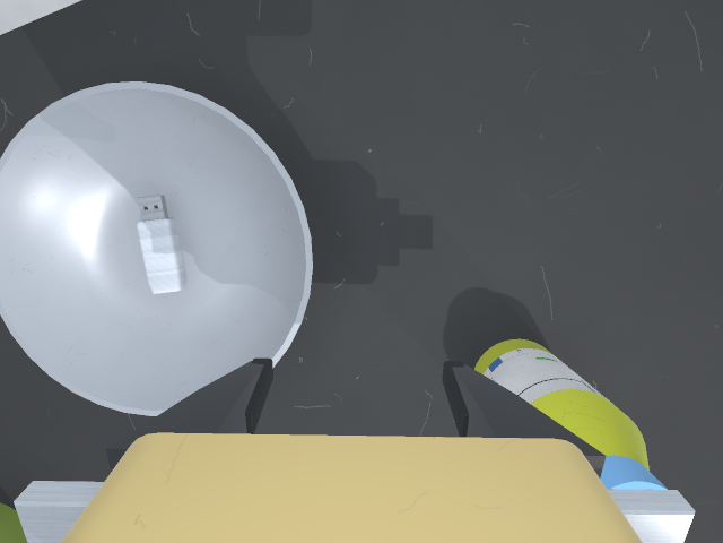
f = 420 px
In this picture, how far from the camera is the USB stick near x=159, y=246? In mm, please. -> 210mm
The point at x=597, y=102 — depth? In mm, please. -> 207mm
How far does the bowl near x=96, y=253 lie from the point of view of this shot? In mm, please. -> 221mm
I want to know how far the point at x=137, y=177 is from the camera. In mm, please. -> 214mm
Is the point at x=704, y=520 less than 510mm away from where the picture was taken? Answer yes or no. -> yes
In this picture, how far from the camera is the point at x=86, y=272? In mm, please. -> 219mm
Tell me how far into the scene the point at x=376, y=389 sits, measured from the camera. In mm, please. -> 233mm
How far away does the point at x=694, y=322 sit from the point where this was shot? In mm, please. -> 222mm
